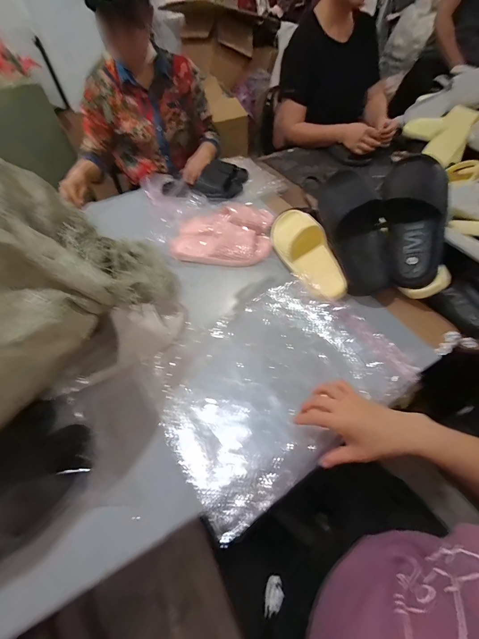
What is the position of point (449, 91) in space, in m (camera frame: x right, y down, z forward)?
(0.810, -0.880, 1.065)

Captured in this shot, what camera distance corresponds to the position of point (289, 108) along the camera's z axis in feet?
3.709

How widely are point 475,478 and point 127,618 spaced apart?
42.41 inches

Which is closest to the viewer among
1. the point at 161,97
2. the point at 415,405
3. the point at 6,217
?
the point at 6,217

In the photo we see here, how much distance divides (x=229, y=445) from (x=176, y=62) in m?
1.309

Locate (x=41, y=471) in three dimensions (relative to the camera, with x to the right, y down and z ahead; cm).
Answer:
(-26.0, 19.9, 36.2)

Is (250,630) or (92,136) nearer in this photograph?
(250,630)

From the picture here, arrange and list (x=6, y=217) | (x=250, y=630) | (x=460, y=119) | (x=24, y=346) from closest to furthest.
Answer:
(x=24, y=346) → (x=6, y=217) → (x=250, y=630) → (x=460, y=119)

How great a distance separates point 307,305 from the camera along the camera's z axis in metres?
0.560

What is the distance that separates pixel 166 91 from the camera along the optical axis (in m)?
1.038

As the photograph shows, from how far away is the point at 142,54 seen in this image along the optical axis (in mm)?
956

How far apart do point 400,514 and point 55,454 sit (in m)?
0.601

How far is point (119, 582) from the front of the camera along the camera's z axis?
85.7cm

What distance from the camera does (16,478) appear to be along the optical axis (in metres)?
0.353

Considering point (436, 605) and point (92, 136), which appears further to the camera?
point (92, 136)

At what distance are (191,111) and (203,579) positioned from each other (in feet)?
5.580

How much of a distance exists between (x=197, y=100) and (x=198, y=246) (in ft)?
2.638

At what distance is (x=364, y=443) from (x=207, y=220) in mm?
614

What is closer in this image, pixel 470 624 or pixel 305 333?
pixel 470 624

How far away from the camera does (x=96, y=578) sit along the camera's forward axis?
342mm

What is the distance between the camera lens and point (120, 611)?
836 mm

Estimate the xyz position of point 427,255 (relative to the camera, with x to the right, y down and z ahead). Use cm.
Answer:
(36.0, -12.3, 52.9)

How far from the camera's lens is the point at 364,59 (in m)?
1.083
